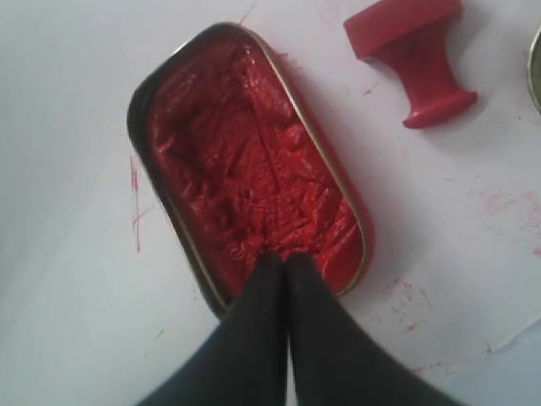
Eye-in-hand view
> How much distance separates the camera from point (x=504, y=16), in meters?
0.183m.
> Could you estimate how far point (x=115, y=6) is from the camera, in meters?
0.260m.
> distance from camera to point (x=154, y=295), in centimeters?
25.4cm.
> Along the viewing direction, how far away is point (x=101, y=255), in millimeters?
268mm.
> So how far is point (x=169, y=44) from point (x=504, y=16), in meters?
0.158m.
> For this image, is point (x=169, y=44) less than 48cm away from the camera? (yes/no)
Yes.
